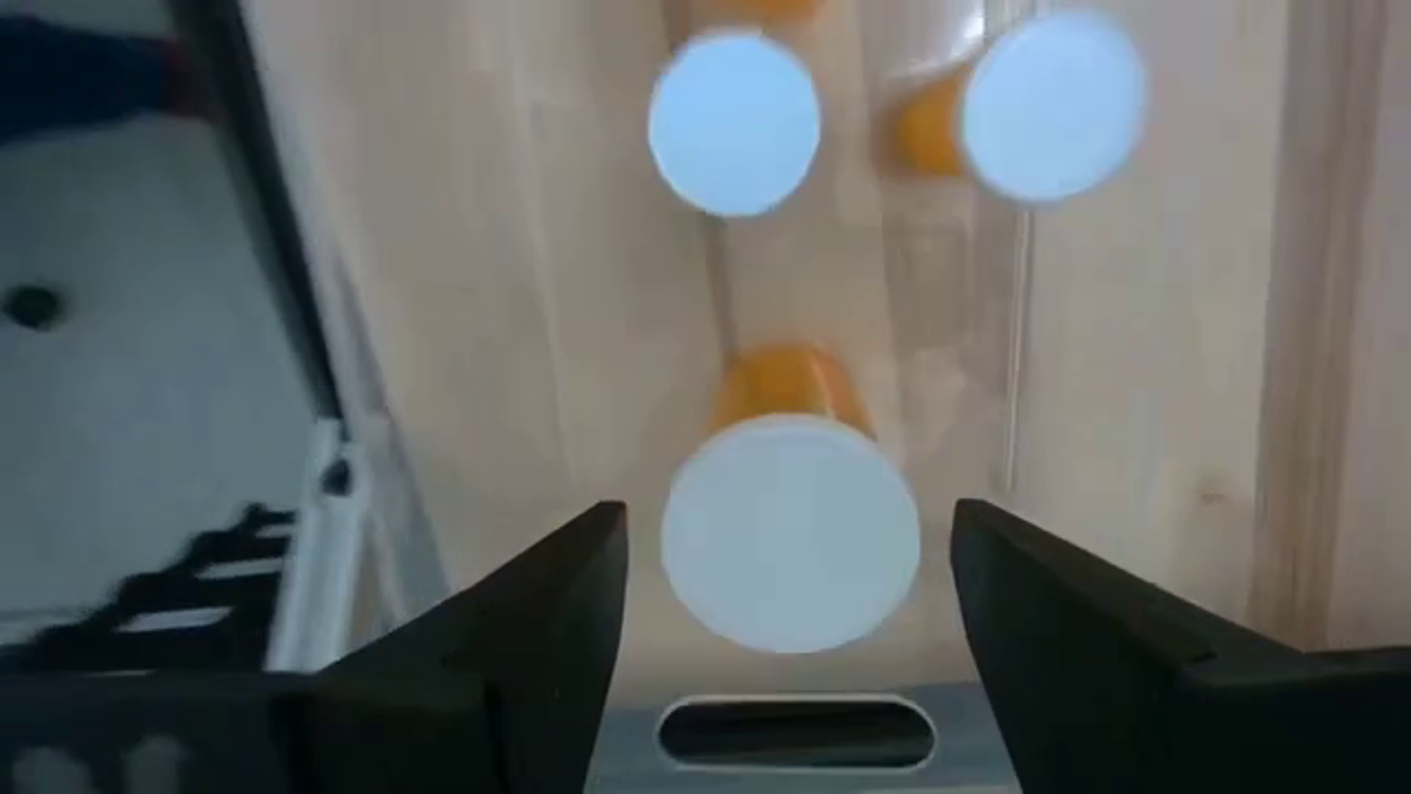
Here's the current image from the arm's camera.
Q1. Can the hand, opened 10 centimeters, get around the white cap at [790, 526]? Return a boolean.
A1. true

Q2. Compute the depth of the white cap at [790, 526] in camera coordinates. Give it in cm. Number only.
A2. 12.6

